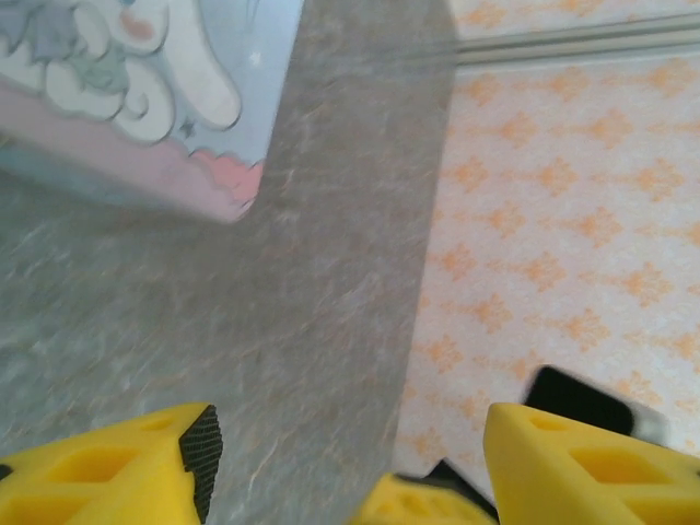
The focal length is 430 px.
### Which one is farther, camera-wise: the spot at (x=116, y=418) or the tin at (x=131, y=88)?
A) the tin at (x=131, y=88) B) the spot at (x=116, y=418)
B) the spot at (x=116, y=418)

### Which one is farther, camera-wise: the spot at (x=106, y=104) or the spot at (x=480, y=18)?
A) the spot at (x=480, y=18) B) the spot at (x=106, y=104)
A) the spot at (x=480, y=18)

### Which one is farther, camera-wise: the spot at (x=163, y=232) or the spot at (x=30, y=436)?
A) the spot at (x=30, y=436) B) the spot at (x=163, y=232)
B) the spot at (x=163, y=232)

